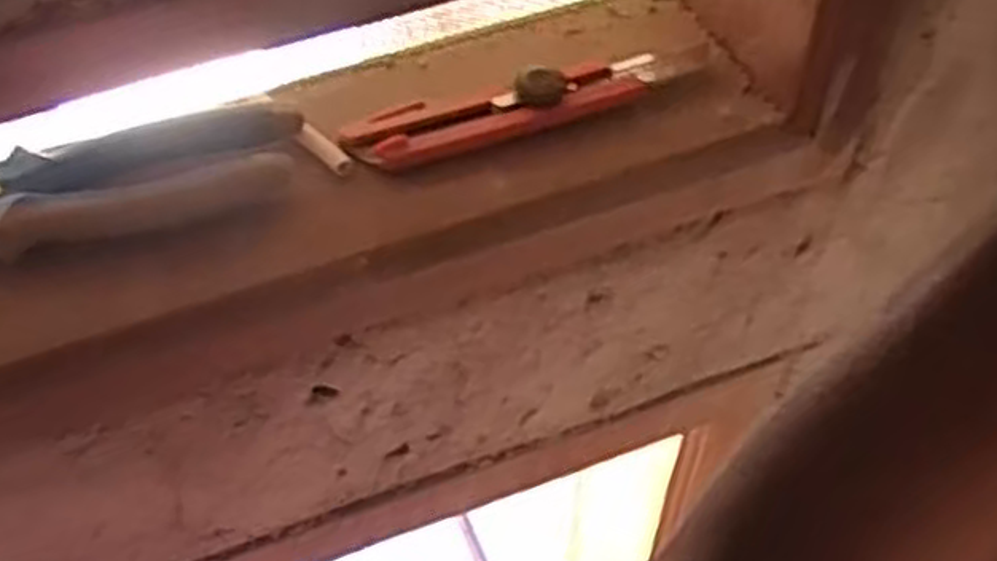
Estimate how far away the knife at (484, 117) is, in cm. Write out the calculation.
Opposite edges: (348, 155), (664, 65)
True size across the view ~ 14.7 cm
Size in pixels = sqrt((664 - 348)**2 + (155 - 65)**2) = 329 px
Focal length ~ 1140 px
Distance from the camera = focal length * true size / size in pixels = 1140 * 14.7 / 329 = 50.9 cm
